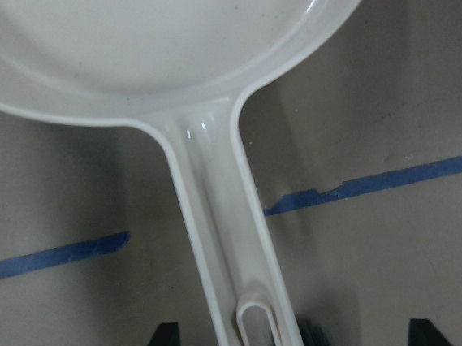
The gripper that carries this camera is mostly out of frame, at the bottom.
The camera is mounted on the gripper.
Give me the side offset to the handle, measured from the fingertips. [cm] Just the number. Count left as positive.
3.8
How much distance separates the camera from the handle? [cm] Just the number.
15.0
